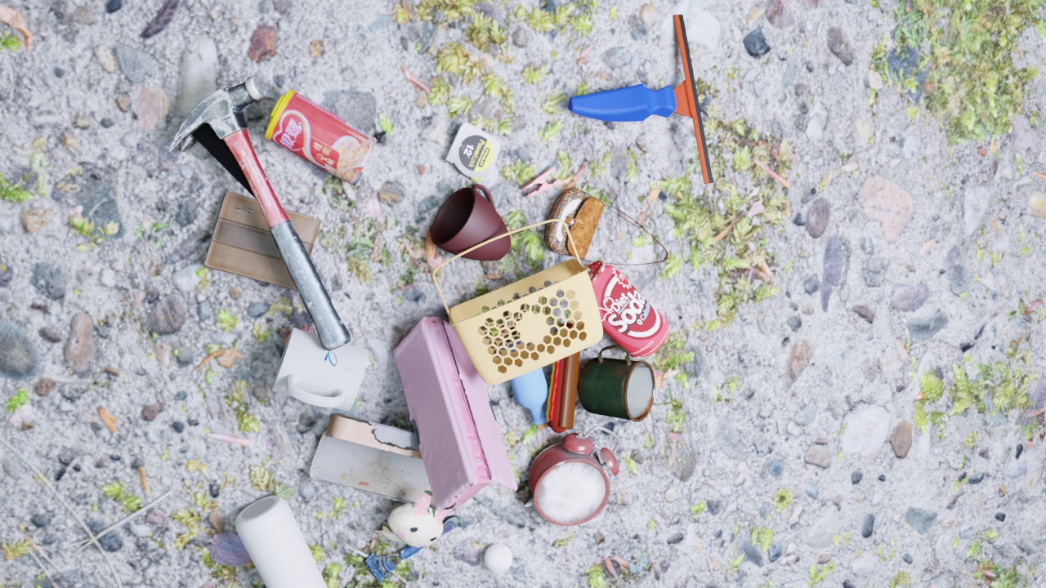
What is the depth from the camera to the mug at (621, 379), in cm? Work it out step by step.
Opposite edges: (578, 386), (655, 386)
Physical size parallel to the image plane ≈ 10.8 cm
Size in pixels = 655 − 578 = 77 px
Focal length ≈ 750 px
Depth = focal length × physical size ÷ size in pixels = 750 × 10.8 ÷ 77 = 105.2 cm
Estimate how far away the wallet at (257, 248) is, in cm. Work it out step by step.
Opposite edges: (215, 222), (312, 250)
Physical size parallel to the image plane ≈ 12.6 cm
Size in pixels = √((312 − 215)² + (250 − 222)²) = 101 px
Depth = focal length × physical size ÷ size in pixels = 750 × 12.6 ÷ 101 = 93.6 cm
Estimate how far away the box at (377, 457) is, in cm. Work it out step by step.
Opposite edges: (313, 456), (430, 487)
Physical size parallel to the image plane ≈ 16.2 cm
Size in pixels = √((430 − 313)² + (487 − 456)²) = 121 px
Depth = focal length × physical size ÷ size in pixels = 750 × 16.2 ÷ 121 = 100.4 cm
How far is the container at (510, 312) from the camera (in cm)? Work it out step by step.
Opposite edges: (453, 328), (589, 274)
Physical size parallel to the image plane ≈ 18.6 cm
Size in pixels = √((589 − 453)² + (328 − 274)²) = 146 px
Depth = focal length × physical size ÷ size in pixels = 750 × 18.6 ÷ 146 = 95.5 cm
